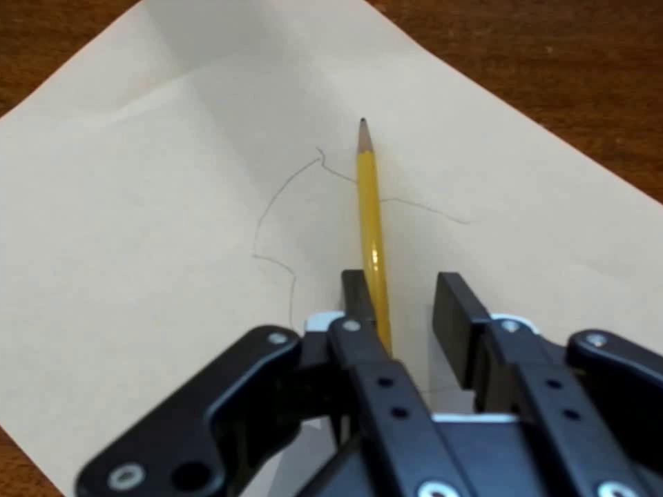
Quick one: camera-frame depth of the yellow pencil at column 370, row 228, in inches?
7.6 in.
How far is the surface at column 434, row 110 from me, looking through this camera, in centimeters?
22.0 cm.
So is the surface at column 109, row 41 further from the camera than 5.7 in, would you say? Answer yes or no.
Yes.
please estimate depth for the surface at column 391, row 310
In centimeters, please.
18.4 cm.
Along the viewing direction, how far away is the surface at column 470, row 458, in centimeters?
8.6 cm.
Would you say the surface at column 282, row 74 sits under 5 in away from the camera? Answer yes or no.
No.
